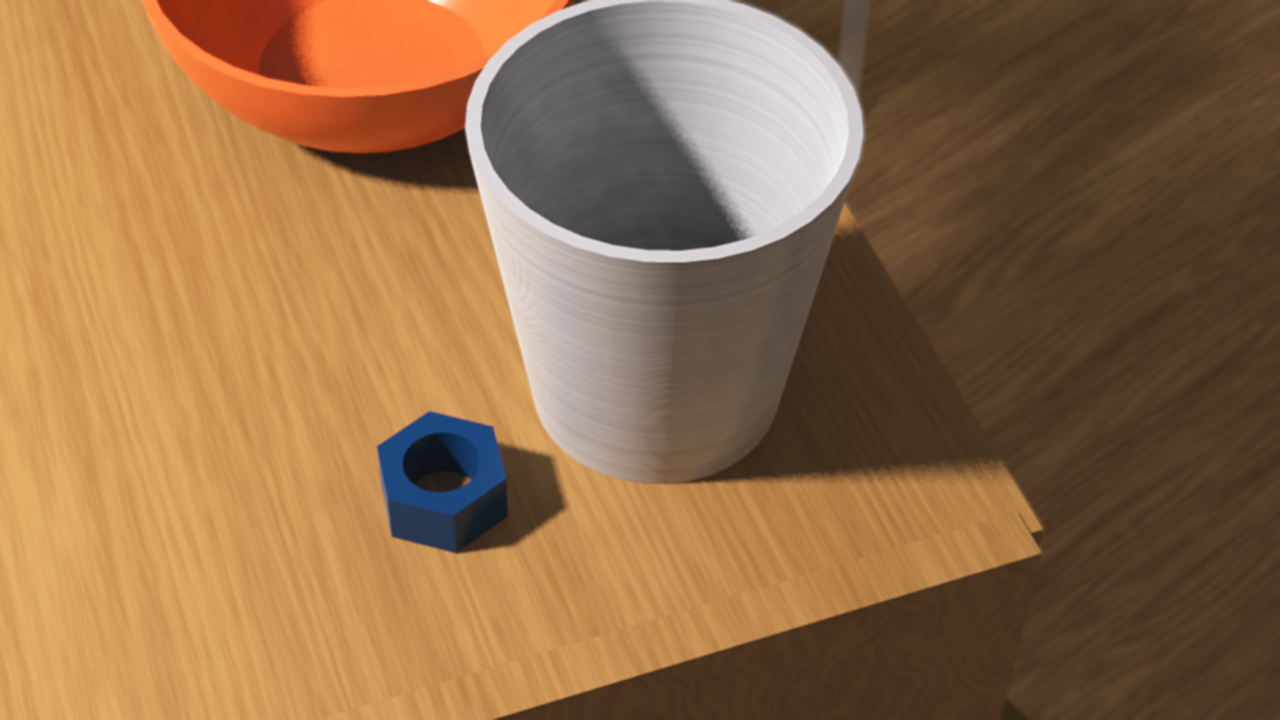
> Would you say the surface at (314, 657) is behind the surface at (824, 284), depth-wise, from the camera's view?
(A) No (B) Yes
A
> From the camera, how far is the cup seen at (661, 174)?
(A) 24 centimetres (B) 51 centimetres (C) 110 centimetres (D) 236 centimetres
B
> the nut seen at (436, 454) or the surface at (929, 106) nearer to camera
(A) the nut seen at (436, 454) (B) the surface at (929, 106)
A
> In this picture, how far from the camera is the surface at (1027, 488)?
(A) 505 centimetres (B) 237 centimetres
B
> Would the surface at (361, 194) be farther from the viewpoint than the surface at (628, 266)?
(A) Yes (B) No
A
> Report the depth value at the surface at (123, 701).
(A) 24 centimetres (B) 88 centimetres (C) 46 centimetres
C
